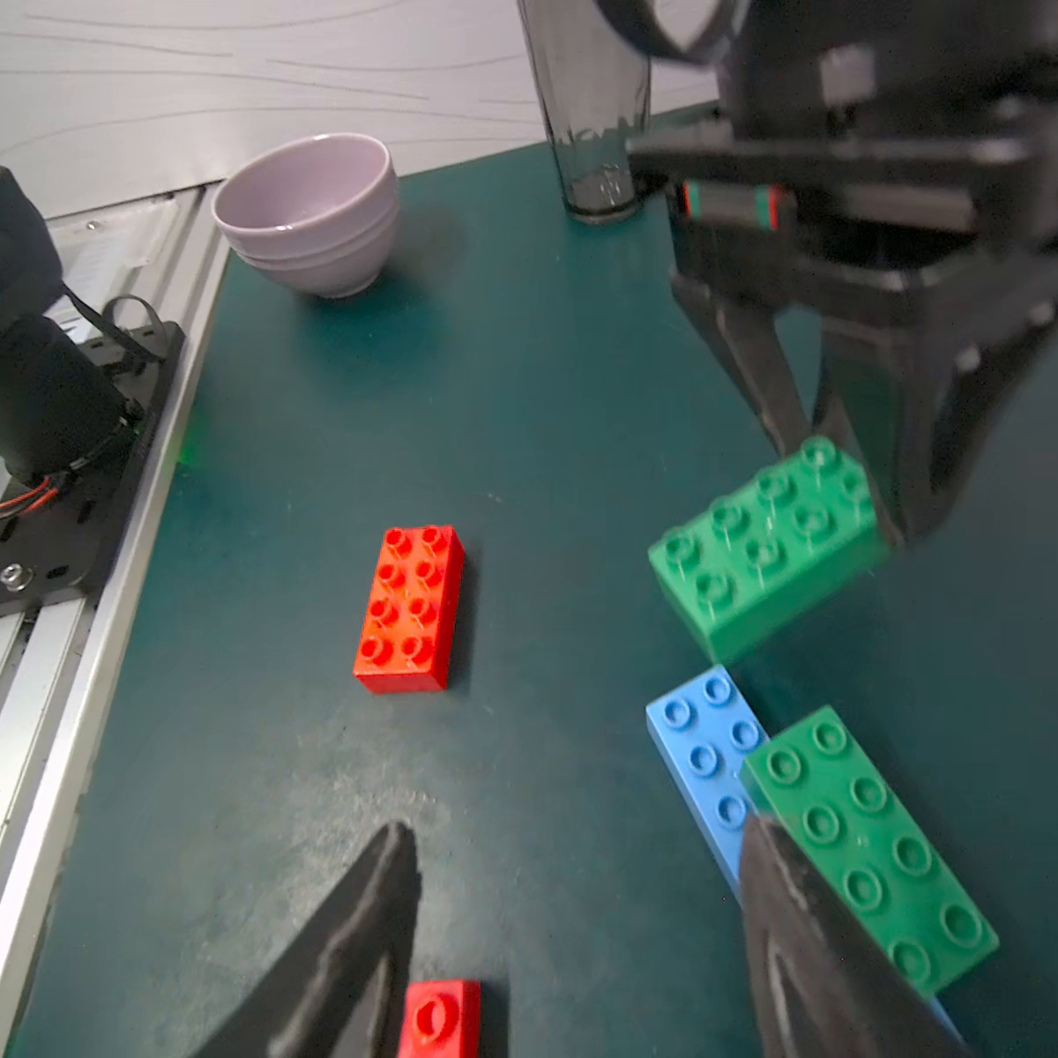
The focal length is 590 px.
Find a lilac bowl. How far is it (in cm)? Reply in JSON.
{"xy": [323, 178], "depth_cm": 43.1}
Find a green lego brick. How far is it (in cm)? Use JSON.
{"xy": [810, 777], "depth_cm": 17.9}
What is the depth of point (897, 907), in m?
0.16
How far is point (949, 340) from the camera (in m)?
0.11
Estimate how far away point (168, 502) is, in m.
0.33
